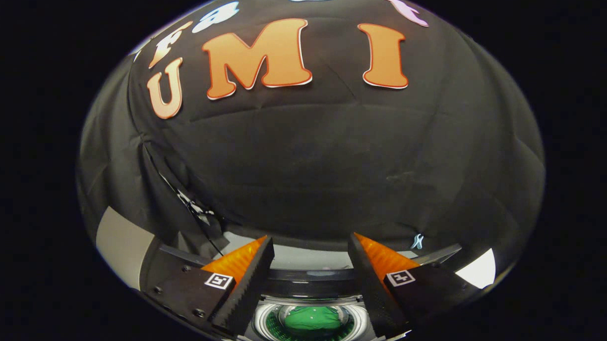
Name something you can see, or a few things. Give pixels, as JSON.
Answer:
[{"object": "thin cable", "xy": [192, 206]}, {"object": "green garment", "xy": [314, 318]}, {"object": "pale panel", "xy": [116, 240]}, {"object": "dark glossy band", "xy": [311, 285]}]

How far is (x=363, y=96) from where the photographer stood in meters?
0.449

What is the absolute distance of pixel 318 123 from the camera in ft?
1.721

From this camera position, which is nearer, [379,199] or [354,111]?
[354,111]

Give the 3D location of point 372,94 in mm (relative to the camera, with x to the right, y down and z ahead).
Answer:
(225, -296, 440)

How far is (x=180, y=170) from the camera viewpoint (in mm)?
757

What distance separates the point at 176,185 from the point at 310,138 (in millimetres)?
899

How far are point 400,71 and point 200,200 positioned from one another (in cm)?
137.0

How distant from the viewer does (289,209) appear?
31.68 inches

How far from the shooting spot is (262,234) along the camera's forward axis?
108.1 centimetres

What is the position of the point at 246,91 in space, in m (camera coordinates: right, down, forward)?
(-0.199, -0.314, 0.461)

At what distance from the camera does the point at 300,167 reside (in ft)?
2.095

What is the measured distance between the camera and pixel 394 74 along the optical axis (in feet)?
1.245

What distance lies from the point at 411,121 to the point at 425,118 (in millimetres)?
75

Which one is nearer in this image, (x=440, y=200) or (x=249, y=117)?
(x=249, y=117)

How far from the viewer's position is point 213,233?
41.12 inches

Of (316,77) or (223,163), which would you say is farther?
(223,163)

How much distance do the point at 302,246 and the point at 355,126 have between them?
36.76 inches
